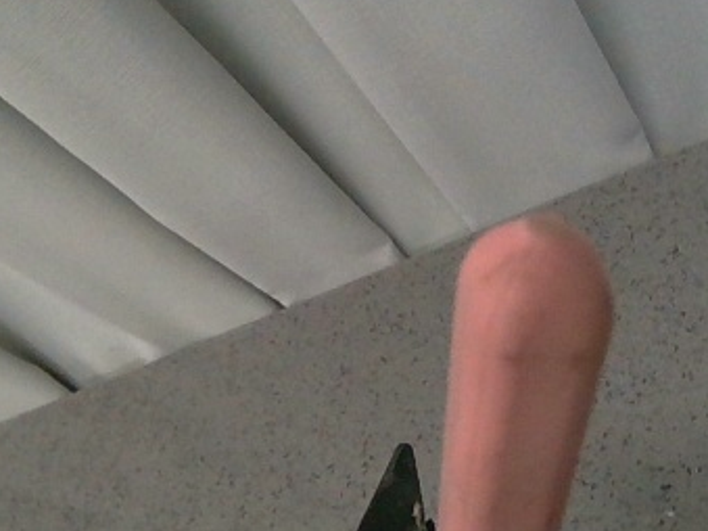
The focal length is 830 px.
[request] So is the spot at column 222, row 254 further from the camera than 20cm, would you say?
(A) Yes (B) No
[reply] (A)
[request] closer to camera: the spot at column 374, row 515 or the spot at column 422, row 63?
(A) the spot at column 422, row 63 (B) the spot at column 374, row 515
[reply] (B)
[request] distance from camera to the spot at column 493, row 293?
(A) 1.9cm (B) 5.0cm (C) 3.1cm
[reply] (B)
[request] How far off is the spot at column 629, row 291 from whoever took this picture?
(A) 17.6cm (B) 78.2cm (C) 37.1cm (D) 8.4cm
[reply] (C)
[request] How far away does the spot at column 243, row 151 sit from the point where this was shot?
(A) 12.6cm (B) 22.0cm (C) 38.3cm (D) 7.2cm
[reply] (C)
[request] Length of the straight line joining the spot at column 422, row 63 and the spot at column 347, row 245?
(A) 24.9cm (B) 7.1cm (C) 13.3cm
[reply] (C)
